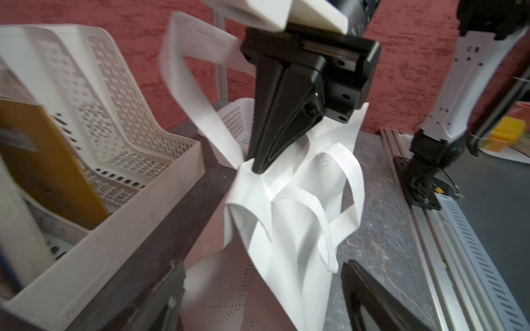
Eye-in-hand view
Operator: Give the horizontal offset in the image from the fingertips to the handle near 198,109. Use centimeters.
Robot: 4.4cm to the left
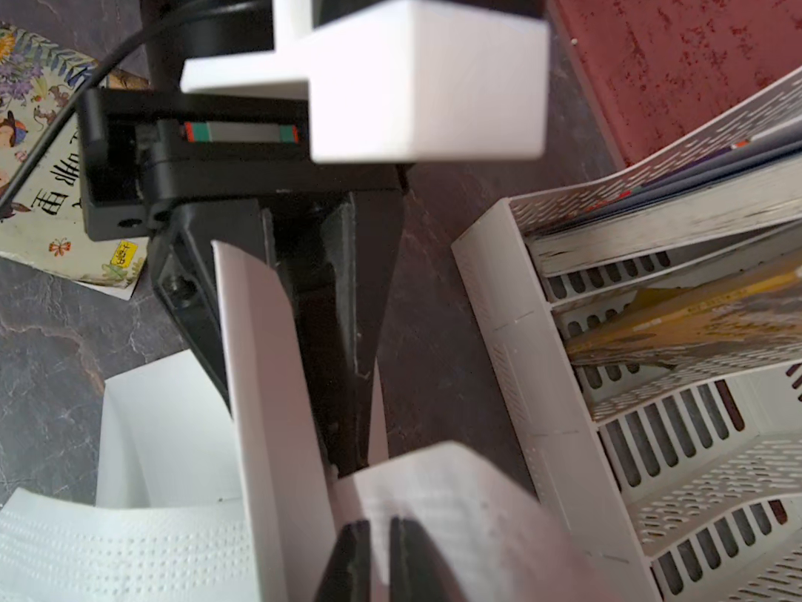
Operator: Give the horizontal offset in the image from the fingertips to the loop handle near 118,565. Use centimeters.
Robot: 6.5cm to the left
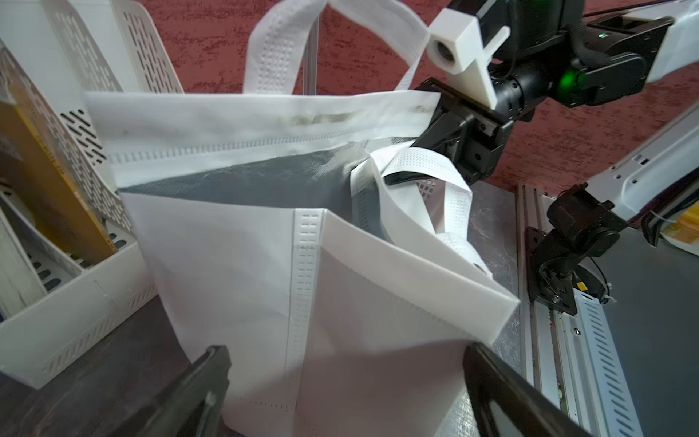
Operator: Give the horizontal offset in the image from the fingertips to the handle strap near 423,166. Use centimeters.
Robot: 6.5cm to the right
